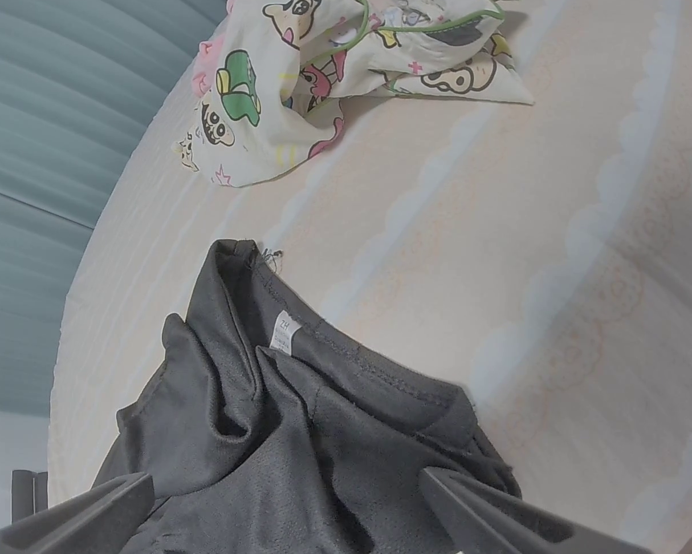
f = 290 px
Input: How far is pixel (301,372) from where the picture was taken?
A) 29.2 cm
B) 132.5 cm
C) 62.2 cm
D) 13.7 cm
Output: D)
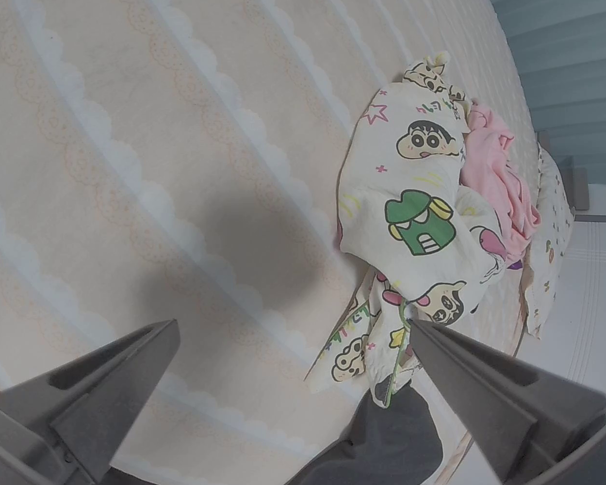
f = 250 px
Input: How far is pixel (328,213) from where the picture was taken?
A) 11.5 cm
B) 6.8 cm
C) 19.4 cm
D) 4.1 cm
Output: C)
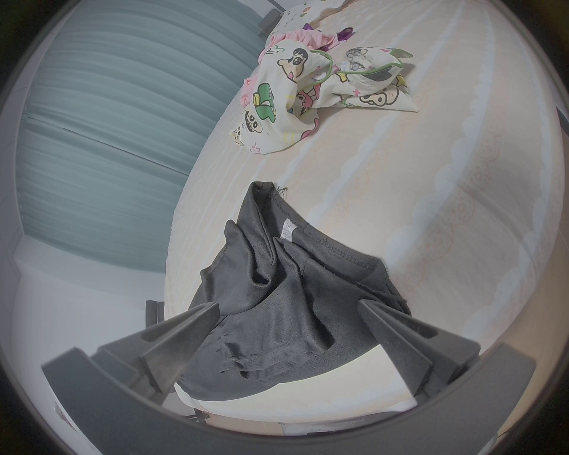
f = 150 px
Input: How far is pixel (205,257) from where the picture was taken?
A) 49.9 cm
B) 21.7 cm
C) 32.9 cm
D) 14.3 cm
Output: C)
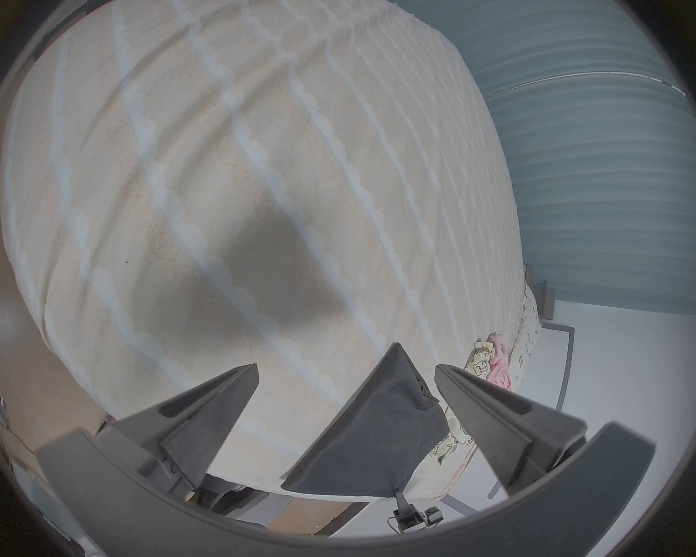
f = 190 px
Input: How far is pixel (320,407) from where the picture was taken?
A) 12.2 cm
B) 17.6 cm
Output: B)
